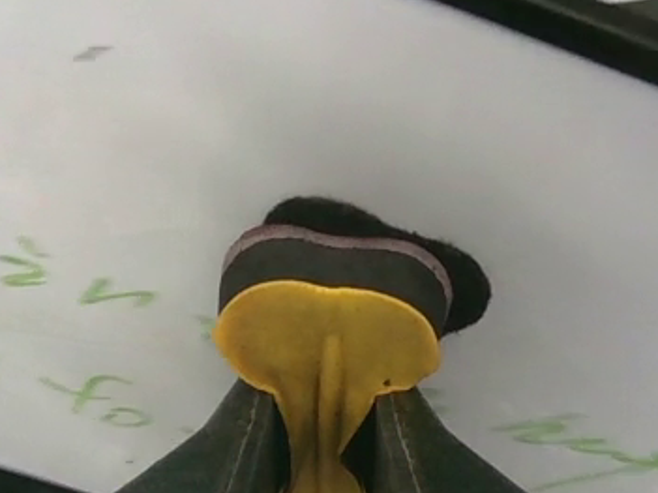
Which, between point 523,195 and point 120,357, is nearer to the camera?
point 523,195

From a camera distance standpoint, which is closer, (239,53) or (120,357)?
(239,53)

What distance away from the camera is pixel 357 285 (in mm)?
117

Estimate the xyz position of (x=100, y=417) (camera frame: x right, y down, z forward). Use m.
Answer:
(-0.057, 0.043, 0.203)

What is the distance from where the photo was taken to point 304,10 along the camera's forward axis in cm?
10.4

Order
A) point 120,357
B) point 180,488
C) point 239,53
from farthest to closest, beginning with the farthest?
point 120,357 > point 239,53 > point 180,488

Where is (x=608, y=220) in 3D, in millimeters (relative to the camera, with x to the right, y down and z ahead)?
(42, -4, 121)

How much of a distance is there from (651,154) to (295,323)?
2.17 inches

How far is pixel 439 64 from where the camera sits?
0.107 m

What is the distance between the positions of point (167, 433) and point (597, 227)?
12.3cm

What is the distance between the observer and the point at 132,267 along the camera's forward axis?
149mm

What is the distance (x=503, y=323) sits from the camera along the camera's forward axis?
0.142 meters

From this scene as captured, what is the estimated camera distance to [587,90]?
106 mm

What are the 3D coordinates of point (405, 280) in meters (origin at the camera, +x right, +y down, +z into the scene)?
(0.011, 0.005, 0.120)

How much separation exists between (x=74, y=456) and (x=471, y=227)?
0.488 feet

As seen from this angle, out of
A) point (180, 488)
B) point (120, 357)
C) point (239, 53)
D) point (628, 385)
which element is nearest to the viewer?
point (180, 488)

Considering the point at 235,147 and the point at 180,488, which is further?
the point at 235,147

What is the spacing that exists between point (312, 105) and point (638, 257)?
0.182 feet

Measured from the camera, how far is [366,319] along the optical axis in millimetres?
118

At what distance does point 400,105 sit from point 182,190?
39mm

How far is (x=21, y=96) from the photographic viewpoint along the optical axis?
121 mm

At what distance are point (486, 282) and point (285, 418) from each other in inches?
1.56

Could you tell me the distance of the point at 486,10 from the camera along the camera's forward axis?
10.0cm
